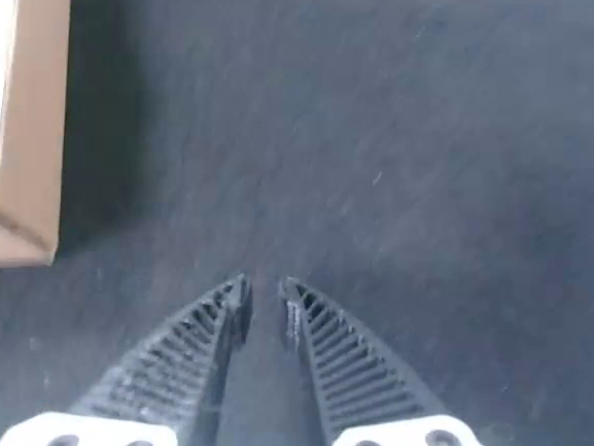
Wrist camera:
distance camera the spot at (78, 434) Maybe 7.4 centimetres.
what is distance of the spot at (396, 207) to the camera Depth: 18.0 centimetres.
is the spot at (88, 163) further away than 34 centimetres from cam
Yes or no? no
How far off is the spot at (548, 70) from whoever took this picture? The spot at (548, 70) sits about 20.4 centimetres away.
